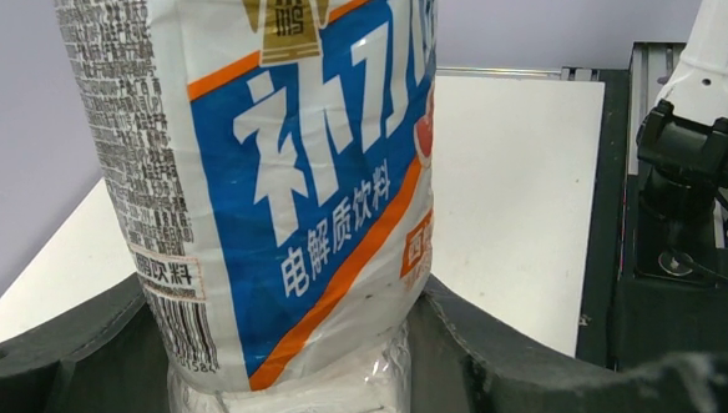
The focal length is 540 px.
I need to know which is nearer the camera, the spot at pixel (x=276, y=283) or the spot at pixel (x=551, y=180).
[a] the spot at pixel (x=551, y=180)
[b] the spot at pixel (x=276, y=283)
b

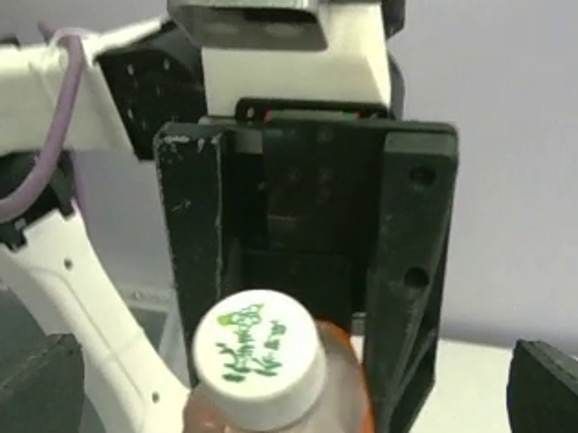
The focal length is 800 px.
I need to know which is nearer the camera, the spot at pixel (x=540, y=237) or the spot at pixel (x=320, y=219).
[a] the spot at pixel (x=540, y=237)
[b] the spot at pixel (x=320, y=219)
b

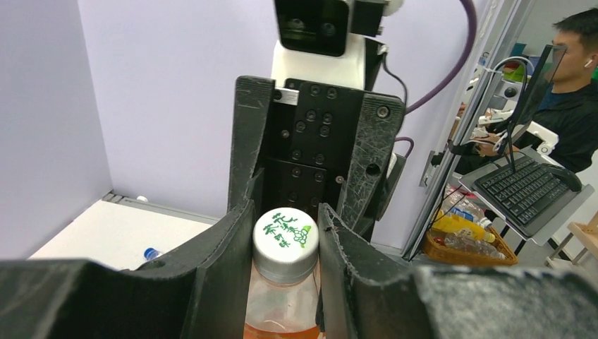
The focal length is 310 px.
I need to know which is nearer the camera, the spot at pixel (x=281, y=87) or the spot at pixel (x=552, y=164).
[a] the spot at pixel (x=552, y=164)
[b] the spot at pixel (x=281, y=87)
b

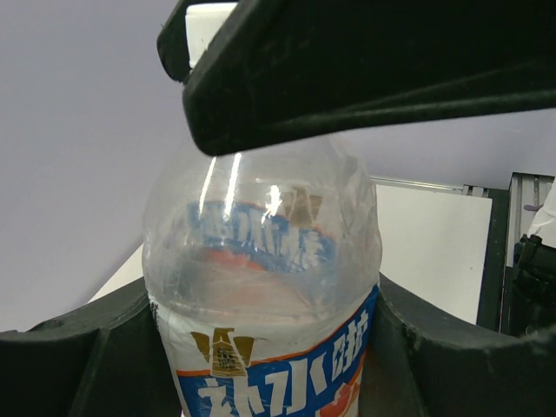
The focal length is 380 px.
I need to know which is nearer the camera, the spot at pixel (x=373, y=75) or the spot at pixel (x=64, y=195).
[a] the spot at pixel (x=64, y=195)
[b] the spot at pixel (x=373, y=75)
b

